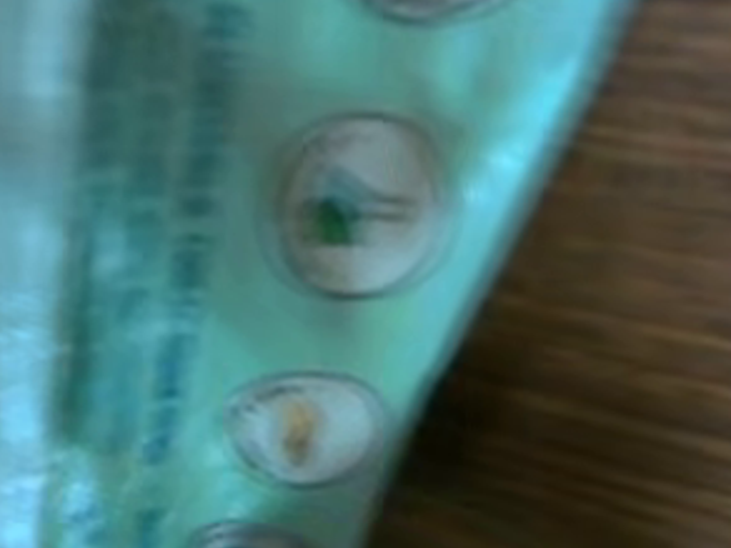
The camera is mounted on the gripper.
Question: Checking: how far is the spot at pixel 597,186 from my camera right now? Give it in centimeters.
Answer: 6.6 cm

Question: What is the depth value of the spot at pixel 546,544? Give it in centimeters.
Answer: 7.8 cm

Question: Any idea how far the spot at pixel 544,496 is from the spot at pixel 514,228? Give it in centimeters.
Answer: 2.6 cm

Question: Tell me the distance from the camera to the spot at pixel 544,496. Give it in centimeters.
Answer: 7.7 cm

